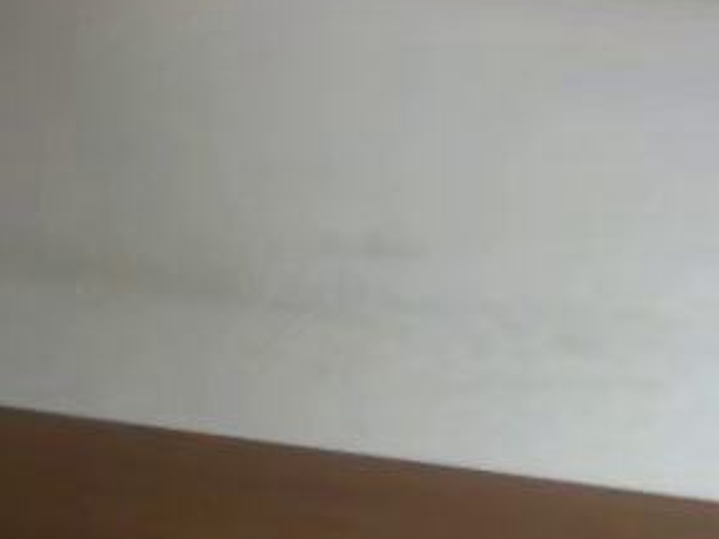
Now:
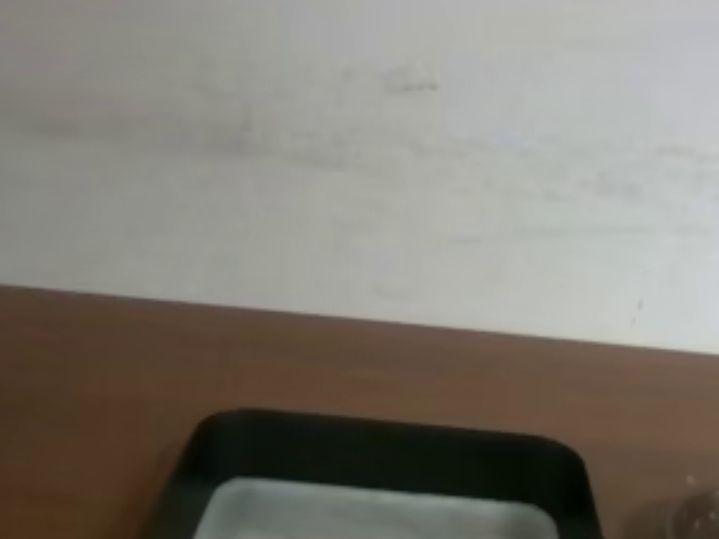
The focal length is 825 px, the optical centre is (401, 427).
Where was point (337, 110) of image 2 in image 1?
[323, 266]
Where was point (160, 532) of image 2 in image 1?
out of view
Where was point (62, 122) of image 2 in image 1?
[66, 264]
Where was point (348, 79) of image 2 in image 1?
[333, 241]
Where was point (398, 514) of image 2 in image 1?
out of view
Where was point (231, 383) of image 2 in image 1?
[213, 520]
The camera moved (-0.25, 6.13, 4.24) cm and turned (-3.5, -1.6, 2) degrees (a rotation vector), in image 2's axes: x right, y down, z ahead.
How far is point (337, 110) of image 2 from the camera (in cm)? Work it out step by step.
Same point in image 1: (323, 266)
Lens distortion: small
With the camera's turn undone = (323, 266) rotated by (3.5, 1.6, -2) degrees = (339, 216)
Disparity in y = 216 - 110 = 106 px
Pixels from centre = 216 - 427 = -211 px
Depth = (focal length * move down - pixels from centre * move ahead) / disparity = (825 * 6.13 - (-211) * 4.24) / 106 = (5057.25 - (-894.64)) / 106 = 5951.89 / 106 = 56.1 cm
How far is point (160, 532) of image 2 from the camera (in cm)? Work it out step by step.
Same point in image 1: out of view, so can't triangulate
Depth: about 35.2 cm
